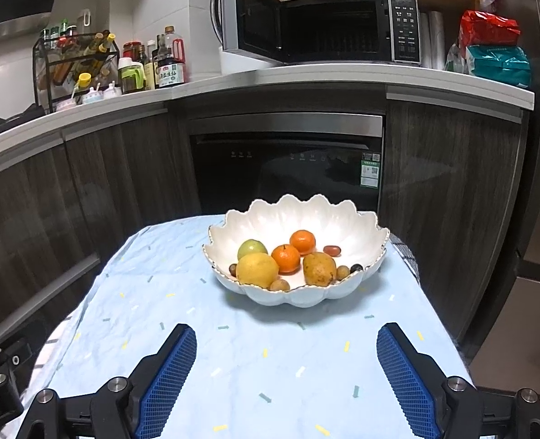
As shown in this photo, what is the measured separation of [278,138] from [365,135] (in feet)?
0.738

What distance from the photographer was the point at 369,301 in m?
0.360

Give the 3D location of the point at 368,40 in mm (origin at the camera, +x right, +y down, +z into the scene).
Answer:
(279, -541, 677)

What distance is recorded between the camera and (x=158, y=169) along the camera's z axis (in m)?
0.824

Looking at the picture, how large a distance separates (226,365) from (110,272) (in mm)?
315

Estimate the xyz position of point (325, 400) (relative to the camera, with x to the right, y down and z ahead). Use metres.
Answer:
(0.055, 0.180, 0.235)

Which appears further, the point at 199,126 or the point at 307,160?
the point at 199,126

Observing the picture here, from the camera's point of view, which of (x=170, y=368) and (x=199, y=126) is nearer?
(x=170, y=368)

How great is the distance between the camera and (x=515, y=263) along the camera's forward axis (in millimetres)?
430

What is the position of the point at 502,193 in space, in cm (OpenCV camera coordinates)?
(51.5, -7.6, 46.7)

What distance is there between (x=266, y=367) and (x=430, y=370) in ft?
0.811

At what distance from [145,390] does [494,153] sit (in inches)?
26.48

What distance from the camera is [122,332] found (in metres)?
0.336

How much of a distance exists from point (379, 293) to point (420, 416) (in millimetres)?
334

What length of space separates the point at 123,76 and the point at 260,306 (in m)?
0.967

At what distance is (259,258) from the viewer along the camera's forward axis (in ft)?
1.254

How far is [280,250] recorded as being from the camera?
42.5 cm

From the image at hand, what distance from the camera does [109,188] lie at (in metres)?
0.679

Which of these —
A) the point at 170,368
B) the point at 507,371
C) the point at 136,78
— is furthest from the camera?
the point at 136,78

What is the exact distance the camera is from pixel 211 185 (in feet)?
2.923

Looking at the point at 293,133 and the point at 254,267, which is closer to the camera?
the point at 254,267

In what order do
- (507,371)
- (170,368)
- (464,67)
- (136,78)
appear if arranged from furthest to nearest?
(136,78) > (464,67) > (507,371) > (170,368)

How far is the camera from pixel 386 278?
39.7 centimetres
